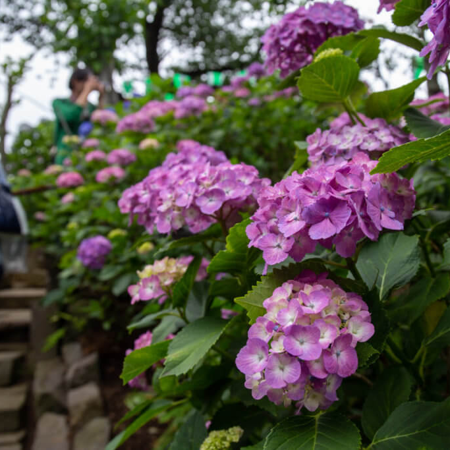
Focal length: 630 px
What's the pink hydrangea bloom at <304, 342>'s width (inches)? about 5.5 in
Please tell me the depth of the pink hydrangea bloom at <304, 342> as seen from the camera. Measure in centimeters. about 62.8 cm
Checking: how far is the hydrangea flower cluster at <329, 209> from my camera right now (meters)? about 0.686 m
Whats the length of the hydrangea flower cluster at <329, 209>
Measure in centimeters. about 19.5 cm
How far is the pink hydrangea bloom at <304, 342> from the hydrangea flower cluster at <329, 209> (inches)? about 5.9 in
